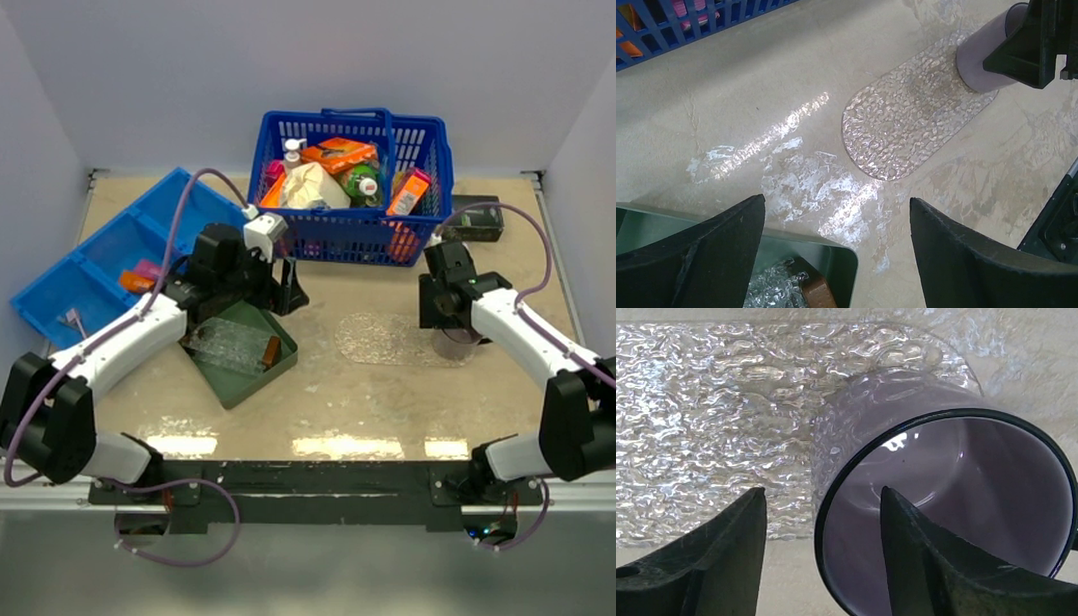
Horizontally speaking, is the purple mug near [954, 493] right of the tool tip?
Yes

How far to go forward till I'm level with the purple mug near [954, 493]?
32 millimetres

